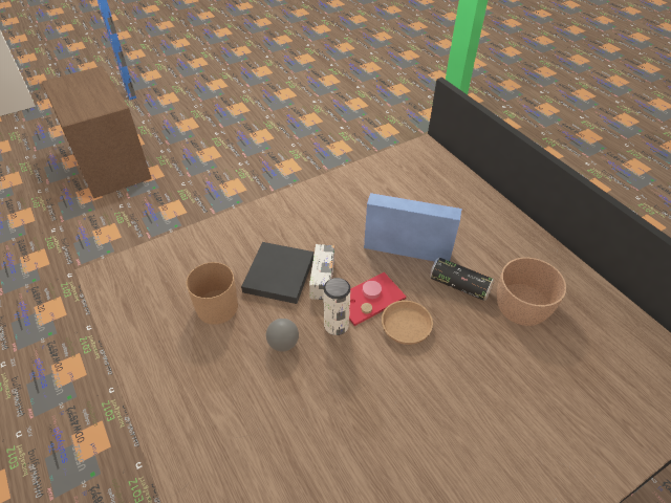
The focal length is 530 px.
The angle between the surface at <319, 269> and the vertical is 90 deg.
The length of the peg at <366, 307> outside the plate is 0.7 cm.
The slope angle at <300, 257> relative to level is 0 deg.
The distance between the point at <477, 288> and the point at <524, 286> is 12.8 cm.
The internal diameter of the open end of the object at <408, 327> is 10.1 cm.
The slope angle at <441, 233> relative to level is 90 deg.
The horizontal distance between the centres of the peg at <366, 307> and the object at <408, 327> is 9.1 cm.
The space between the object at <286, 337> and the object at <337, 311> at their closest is 5.9 cm.
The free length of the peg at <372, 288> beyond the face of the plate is 1.2 cm.
